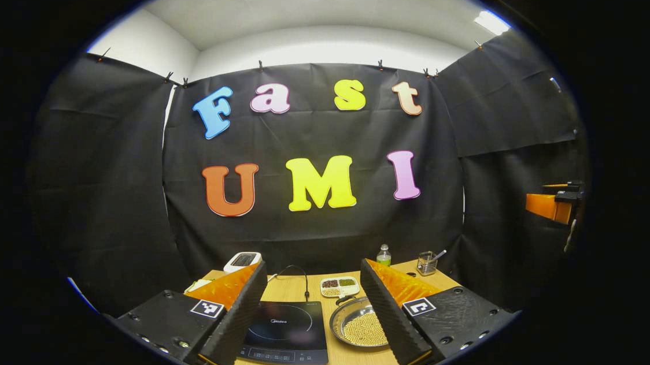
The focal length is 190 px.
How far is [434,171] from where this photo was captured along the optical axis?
980mm

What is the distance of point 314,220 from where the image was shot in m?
0.890

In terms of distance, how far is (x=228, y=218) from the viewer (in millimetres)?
830

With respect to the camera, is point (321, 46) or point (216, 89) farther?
point (321, 46)

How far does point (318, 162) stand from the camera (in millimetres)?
911

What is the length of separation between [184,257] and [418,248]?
1.356 metres

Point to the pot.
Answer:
(360, 324)

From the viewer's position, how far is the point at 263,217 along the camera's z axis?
0.859m

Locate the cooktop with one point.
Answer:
[285, 331]

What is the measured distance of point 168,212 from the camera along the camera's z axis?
2.495ft

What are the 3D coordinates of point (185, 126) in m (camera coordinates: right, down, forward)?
(-0.829, -0.385, 0.828)

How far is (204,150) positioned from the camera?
33.01 inches

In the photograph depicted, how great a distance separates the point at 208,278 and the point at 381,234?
3.048ft

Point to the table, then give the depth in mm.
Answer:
(301,290), 639 mm

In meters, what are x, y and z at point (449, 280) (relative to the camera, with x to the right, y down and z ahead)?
(0.531, 0.466, 0.542)

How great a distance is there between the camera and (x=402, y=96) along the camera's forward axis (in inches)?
39.32

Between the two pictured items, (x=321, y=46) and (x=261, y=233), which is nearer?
(x=261, y=233)

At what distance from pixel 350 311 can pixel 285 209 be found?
1.973 feet

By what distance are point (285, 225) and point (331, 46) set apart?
142.5 cm
